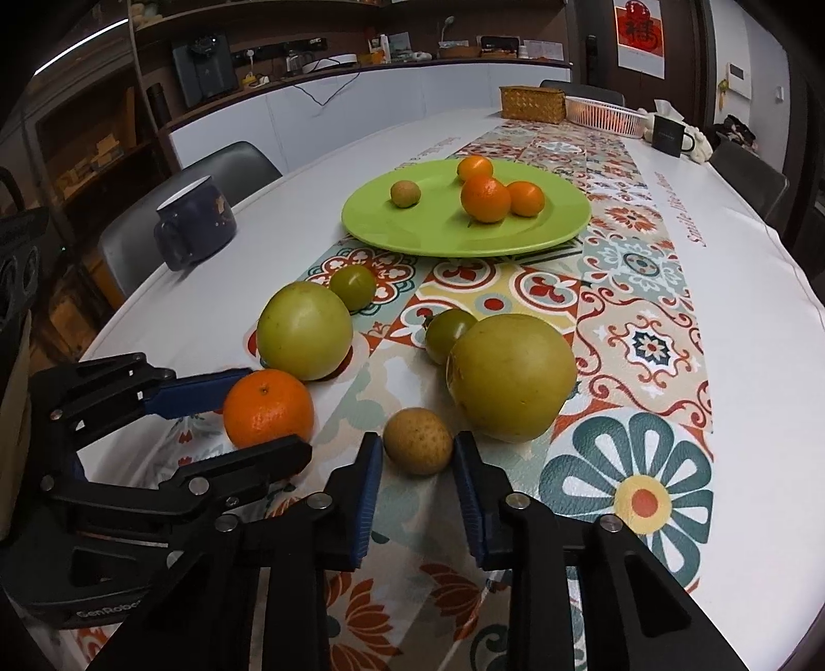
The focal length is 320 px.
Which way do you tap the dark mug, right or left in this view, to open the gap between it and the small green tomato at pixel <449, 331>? left
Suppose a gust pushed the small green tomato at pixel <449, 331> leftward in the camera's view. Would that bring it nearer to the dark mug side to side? yes
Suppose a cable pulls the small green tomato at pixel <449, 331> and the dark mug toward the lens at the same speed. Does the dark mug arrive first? no
